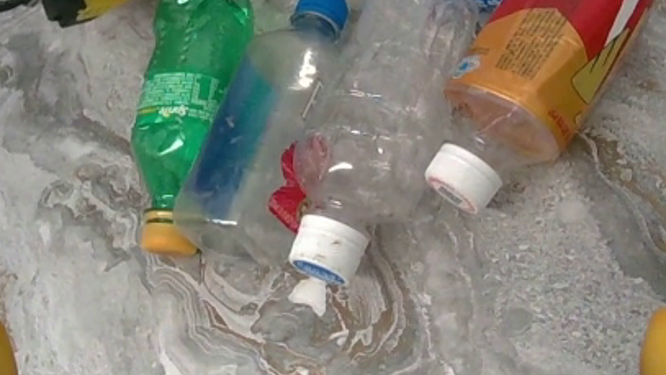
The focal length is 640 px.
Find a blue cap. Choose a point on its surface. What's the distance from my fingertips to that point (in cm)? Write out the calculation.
Where the fingertips would meet: pixel (328, 346), depth ~ 9.3 cm
Blue cap: pixel (321, 0), depth ~ 37.1 cm
Forward = object depth - fingertip depth = 37.1 - 9.3 = 27.8 cm
Right of the fingertips ~ -0.1 cm
Down from the fingertips ~ -9.5 cm
Straight-line distance = sqrt(forward**2 + right**2 + down**2) = sqrt(27.8**2 + (-0.1)**2 + (-9.5)**2) = 29.4 cm
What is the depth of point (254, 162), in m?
0.31
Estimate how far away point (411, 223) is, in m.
0.31
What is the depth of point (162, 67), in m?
0.36
